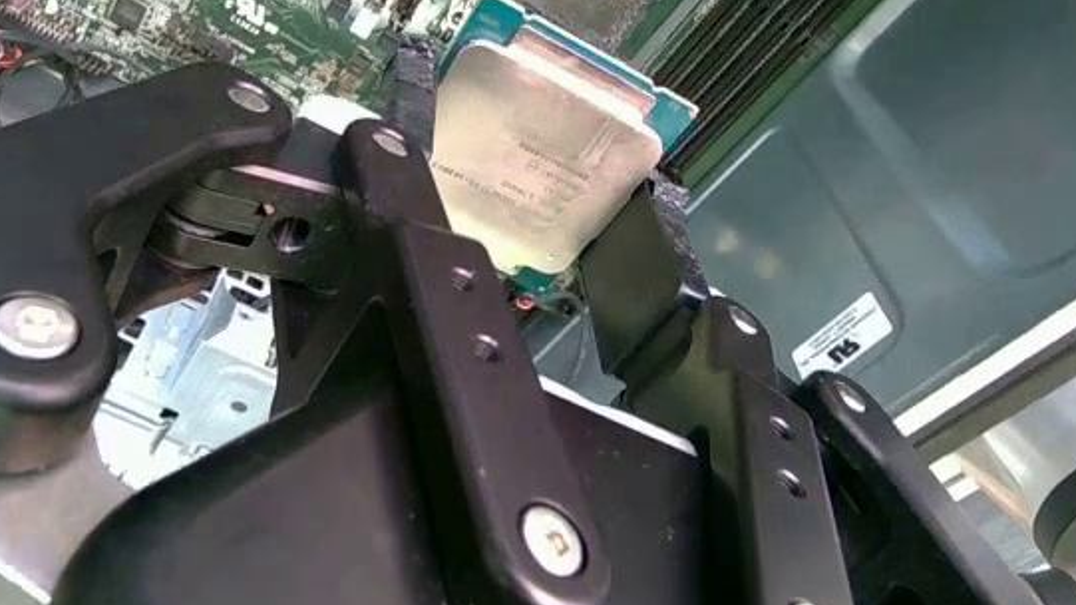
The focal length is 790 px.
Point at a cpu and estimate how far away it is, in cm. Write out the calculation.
Pixel: (532, 146)
Opposite edges: (441, 61), (620, 207)
Span in pixels = sqrt((620 - 441)**2 + (207 - 61)**2) = 231 px
True span ~ 4.5 cm
Depth = focal length * true span / span in pixels = 790 * 4.5 / 231 = 15.4 cm
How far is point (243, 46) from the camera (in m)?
0.296
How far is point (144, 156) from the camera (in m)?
0.083
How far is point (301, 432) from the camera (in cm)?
6.7
